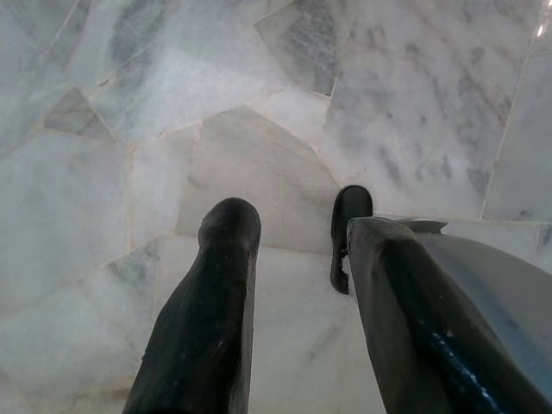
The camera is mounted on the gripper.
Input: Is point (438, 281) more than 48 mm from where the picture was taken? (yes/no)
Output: yes
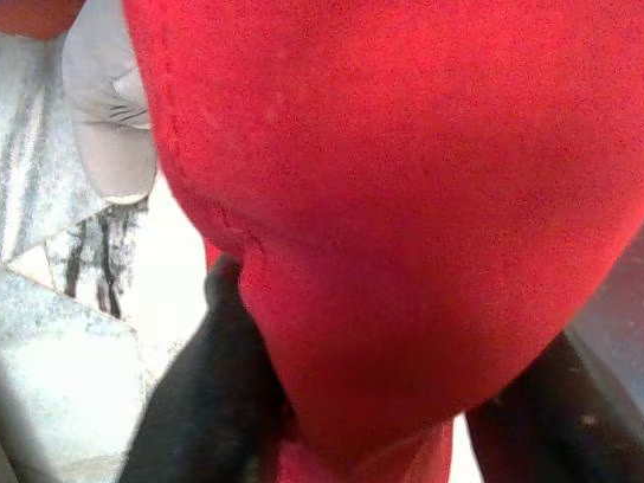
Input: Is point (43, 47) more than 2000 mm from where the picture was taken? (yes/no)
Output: no
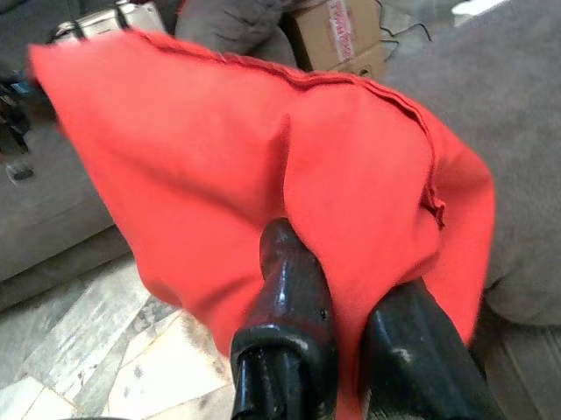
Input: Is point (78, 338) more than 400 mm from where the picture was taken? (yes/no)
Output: yes
